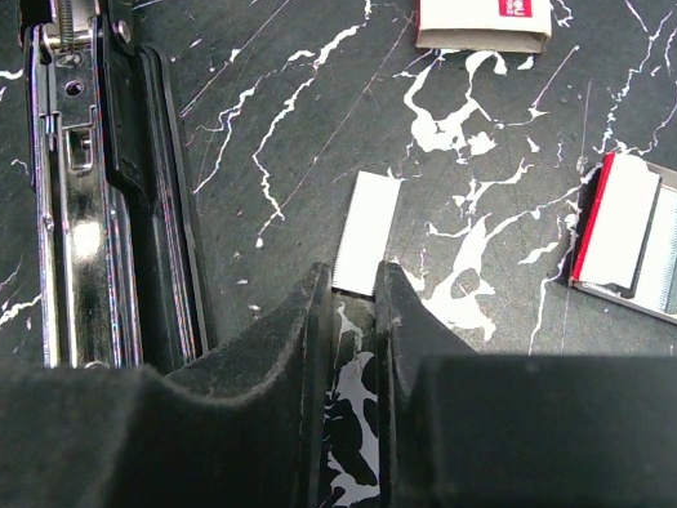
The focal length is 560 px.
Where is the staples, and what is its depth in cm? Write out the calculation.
Location: (368, 223)
Opposite edges: (350, 293), (380, 176)
Span in the image = √((380 − 350)² + (293 − 176)²) = 121 px
True span ≈ 3.4 cm
Depth = focal length × true span ÷ span in the image = 560 × 3.4 ÷ 121 = 15.7 cm
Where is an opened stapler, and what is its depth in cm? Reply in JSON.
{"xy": [78, 191], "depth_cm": 13.0}
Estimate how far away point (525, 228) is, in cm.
15.9
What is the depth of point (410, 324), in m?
0.10
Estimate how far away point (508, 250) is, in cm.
15.8
